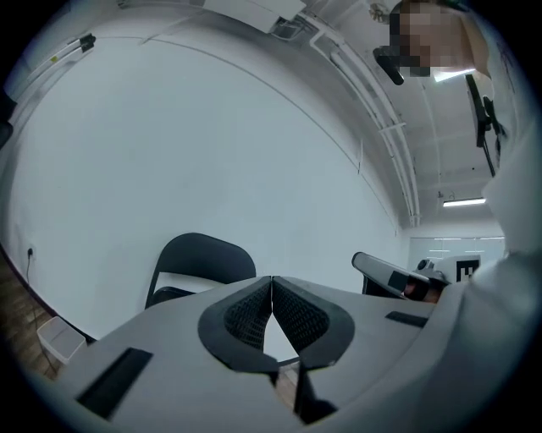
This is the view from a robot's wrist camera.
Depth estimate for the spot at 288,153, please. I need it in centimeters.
81.5 cm
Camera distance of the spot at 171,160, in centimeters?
48.3 cm
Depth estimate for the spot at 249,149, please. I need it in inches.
26.8 in
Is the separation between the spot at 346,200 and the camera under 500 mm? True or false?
false
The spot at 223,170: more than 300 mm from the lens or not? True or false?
true
